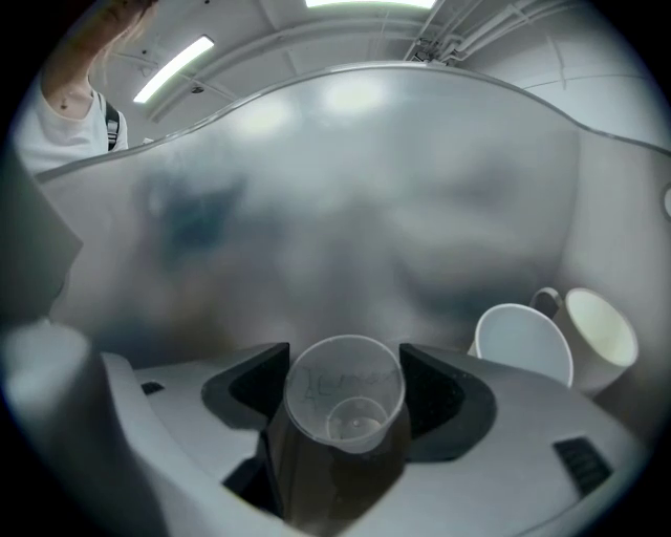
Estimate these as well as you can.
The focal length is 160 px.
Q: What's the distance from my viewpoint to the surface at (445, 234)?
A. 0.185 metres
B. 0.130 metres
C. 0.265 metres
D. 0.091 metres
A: C
